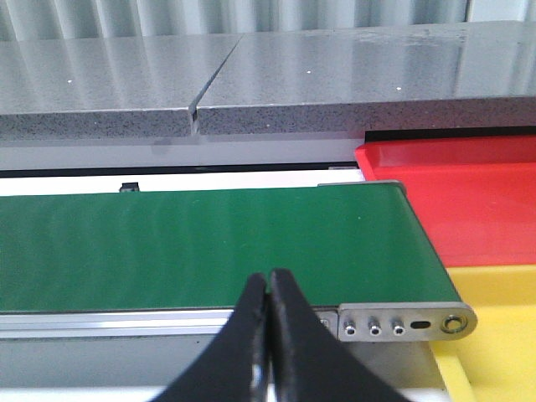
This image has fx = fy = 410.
1. How much more must the gripper move forward for its fingers to be level with the yellow tray at [498, 336] in cm? Just the number.
15.4
2. In the wrist camera image, what side-to-side and up-down translation aligns the tool tip with the yellow tray at [498, 336] in cm? Just the number. Positive means right and down.
(16.8, 13.8)
3. How far are you from the red tray at [469, 197]? Measure from the fingertips. Give it in cm. Just the number.
43.4
